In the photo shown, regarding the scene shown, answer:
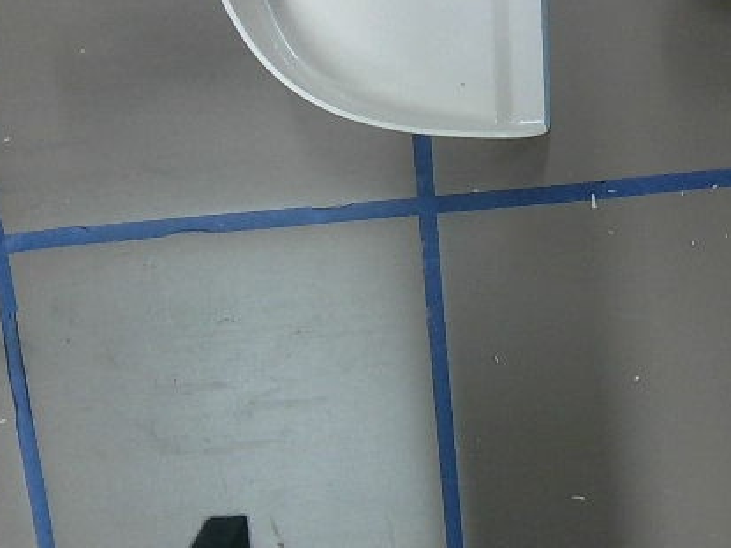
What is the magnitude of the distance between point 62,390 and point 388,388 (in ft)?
0.610

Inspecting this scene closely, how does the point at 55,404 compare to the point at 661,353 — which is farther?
the point at 55,404

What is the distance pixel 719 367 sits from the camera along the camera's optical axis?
1.491 feet

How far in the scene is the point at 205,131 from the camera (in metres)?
0.460

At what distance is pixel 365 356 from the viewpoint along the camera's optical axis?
0.469 meters

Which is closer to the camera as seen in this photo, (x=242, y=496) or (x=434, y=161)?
(x=434, y=161)

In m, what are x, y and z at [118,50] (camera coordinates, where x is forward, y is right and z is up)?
(0.459, -0.130, 0.119)

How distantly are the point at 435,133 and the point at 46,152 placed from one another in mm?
215

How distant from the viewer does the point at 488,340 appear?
463mm

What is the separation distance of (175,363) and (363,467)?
0.403 ft

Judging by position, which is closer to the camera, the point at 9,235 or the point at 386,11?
the point at 386,11

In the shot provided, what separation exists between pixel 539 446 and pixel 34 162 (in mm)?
323

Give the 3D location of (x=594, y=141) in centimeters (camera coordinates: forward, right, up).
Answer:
(44.5, 12.5, 7.2)

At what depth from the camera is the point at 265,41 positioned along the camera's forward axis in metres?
0.415

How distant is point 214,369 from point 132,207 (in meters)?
0.100

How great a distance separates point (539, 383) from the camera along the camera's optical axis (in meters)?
0.463

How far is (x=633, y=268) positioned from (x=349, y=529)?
0.734ft

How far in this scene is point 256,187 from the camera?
0.462 meters

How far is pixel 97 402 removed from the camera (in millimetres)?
483

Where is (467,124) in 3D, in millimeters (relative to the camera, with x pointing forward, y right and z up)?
(444, 55, 80)

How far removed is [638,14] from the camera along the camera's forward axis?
0.436m
